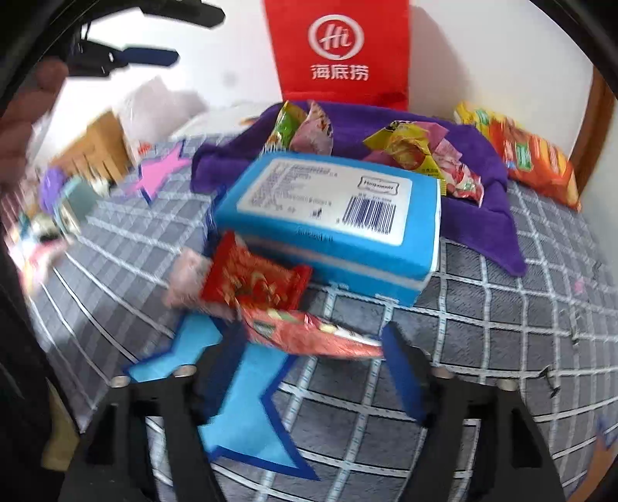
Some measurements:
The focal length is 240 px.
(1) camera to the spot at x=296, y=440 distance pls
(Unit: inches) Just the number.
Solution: 4.5
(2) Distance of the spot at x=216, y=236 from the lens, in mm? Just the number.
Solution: 175
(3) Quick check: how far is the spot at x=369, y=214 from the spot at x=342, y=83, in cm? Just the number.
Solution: 31.1
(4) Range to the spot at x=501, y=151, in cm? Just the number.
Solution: 22.5
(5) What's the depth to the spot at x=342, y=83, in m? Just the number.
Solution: 0.306
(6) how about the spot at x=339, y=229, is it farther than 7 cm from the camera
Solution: Yes.
